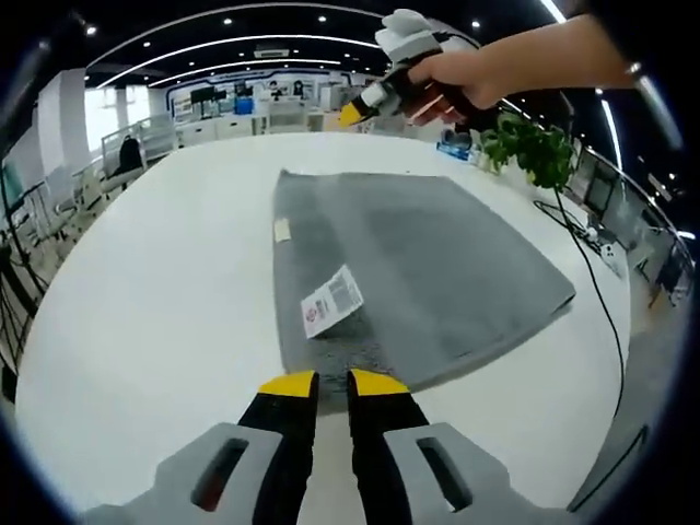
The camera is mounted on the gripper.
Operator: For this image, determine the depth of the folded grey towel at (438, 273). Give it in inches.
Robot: Roughly 8.5 in from the viewpoint.
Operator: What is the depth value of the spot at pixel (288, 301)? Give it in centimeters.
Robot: 17.2 cm, roughly.
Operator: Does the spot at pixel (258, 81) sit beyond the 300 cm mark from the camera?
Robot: Yep.
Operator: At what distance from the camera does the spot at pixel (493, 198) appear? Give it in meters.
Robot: Roughly 0.469 m from the viewpoint.
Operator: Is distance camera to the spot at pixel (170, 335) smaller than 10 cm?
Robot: Nope.
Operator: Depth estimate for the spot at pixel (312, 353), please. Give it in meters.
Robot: 0.141 m from the camera.
